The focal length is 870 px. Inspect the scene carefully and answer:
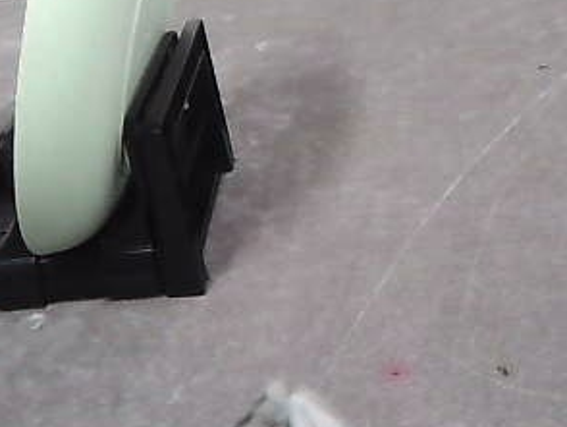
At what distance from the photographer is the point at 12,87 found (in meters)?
0.60

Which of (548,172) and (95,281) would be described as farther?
(548,172)

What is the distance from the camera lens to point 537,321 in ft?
1.04

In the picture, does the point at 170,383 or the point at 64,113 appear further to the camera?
the point at 170,383

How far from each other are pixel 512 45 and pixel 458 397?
0.984 ft

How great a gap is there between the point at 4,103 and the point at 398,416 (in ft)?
1.29

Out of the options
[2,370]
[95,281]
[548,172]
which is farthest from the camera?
[548,172]

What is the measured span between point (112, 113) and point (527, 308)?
169 mm

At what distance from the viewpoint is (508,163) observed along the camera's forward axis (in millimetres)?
416

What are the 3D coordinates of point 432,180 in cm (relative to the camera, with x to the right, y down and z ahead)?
(7.1, -1.6, 41.4)

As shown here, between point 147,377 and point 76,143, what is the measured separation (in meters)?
0.09

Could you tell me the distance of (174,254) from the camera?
1.179 ft

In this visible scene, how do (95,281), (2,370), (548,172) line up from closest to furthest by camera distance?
1. (2,370)
2. (95,281)
3. (548,172)

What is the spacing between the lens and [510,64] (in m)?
0.51

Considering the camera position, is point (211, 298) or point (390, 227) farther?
point (390, 227)

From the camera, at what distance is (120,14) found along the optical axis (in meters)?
0.30

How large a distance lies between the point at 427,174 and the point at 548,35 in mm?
173

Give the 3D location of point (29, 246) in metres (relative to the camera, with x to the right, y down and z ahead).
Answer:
(-0.099, 0.013, 0.341)

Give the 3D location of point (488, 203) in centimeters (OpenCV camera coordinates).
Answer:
(9.2, -0.4, 39.0)

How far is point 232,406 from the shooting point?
306 millimetres

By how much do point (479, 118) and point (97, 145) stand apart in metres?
0.23

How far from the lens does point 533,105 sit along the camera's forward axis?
460 mm

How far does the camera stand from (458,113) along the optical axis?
1.536ft
